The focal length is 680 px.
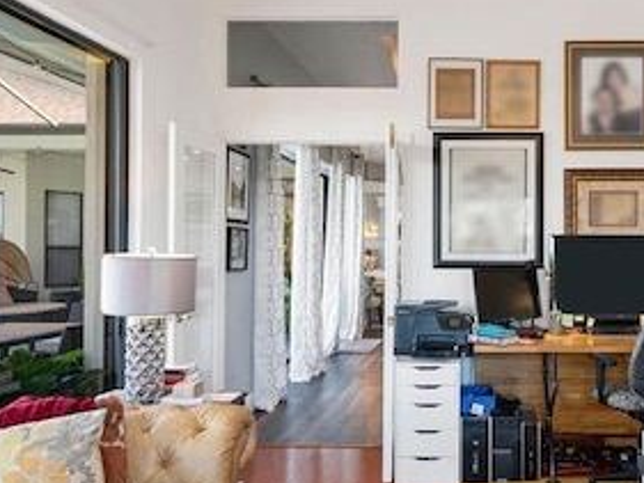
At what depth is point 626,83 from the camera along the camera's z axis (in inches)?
160

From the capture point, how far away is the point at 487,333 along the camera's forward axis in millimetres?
3897

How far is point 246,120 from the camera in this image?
15.5 feet

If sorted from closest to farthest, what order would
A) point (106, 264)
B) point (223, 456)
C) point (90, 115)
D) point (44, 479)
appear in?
point (44, 479) → point (223, 456) → point (106, 264) → point (90, 115)

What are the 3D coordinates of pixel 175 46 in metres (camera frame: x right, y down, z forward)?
(-0.80, -1.14, 4.27)

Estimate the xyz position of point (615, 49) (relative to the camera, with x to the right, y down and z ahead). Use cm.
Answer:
(188, -124, 407)

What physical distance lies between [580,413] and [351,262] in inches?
178

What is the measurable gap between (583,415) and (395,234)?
5.59 ft

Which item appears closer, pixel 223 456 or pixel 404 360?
pixel 223 456

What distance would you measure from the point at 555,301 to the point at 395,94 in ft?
5.53

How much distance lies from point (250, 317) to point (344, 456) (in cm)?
154

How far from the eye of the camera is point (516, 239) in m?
4.22

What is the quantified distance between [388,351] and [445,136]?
4.70 ft

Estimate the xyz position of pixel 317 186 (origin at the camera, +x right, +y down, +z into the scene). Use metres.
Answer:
(0.01, -0.54, 6.83)

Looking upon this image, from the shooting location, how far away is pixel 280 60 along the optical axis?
4746 millimetres

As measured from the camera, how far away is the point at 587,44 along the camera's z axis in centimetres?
411

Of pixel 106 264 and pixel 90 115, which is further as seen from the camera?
pixel 90 115

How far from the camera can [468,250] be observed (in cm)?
430

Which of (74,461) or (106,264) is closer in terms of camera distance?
(74,461)

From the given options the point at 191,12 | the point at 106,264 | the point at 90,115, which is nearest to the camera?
the point at 106,264

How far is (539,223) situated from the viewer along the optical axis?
13.7 ft

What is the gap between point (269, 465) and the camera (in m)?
4.26

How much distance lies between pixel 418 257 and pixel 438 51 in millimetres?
1342
